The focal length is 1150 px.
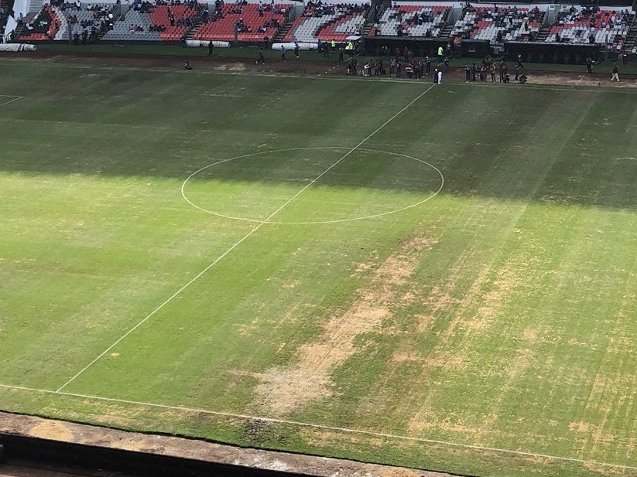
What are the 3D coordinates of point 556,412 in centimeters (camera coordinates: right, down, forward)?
(749, 550, 3659)

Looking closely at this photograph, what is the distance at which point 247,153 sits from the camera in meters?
67.2

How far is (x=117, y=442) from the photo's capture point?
114ft

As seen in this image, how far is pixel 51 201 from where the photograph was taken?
58871mm

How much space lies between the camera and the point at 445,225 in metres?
54.1

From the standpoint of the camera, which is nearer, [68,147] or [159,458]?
[159,458]

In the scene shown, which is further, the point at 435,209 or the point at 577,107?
the point at 577,107

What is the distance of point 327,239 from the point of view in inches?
2066

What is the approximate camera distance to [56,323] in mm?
43840

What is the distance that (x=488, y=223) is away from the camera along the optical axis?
54.4m

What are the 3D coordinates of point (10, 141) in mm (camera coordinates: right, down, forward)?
(-19255, -6097, 71571)

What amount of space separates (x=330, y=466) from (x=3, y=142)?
4497 centimetres

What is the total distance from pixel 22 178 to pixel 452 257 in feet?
85.6

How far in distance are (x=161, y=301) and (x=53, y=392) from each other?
803 cm

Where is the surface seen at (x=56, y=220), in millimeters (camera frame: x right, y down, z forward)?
(-12795, -868, 55895)

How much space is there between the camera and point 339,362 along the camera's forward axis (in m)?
40.3

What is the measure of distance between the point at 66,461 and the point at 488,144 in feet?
131

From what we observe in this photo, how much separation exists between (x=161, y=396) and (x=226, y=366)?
2.94 metres

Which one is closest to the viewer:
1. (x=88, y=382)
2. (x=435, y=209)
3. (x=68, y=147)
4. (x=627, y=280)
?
(x=88, y=382)

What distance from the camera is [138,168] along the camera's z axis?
64.7 metres

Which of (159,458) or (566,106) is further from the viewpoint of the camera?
(566,106)

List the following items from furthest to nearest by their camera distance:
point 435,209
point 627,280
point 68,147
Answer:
point 68,147
point 435,209
point 627,280

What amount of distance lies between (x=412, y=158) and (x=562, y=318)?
924 inches
